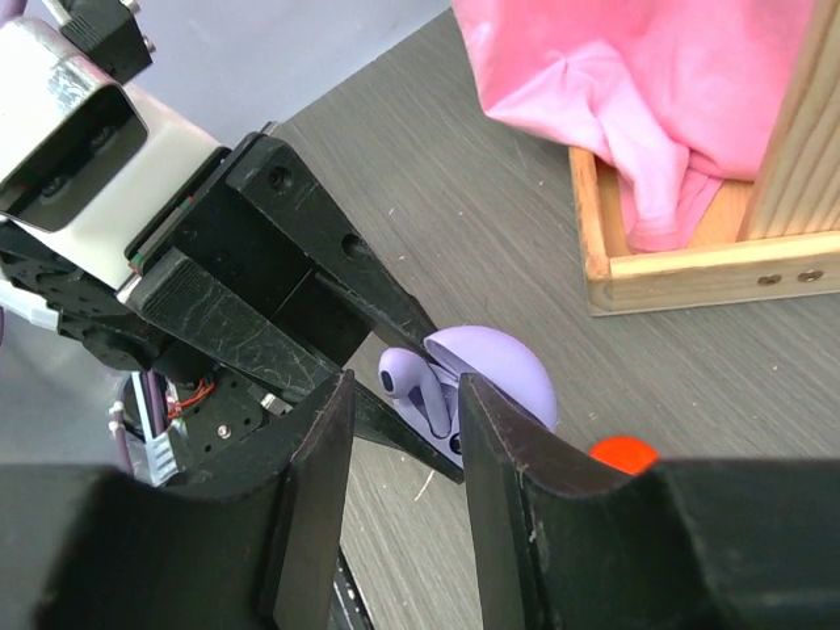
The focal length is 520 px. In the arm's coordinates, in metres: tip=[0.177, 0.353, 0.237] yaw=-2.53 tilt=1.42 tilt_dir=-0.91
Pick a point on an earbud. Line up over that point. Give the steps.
Earbud: at (403, 370)
Where the gripper would land: (416, 396)
Error right in the picture ≈ -0.002 m
Error up in the picture ≈ 0.006 m
Picture right, in the arm's axes = (cos(yaw), sin(yaw)) = (cos(-2.53), sin(-2.53)) = (-0.819, -0.574)
Picture up, in the arm's axes = (-sin(yaw), cos(yaw)) = (0.574, -0.819)
Move = error right × picture right + error up × picture up = -0.002 × (-0.819, -0.574) + 0.006 × (0.574, -0.819) = (0.005, -0.004) m
Target = tip + move = (0.177, 0.353) + (0.005, -0.004) = (0.182, 0.349) m
Distance to move = √(0.005² + (-0.004)²) = 0.006 m
Lined up already (within 0.02 m)? 0.006 < 0.02, so yes
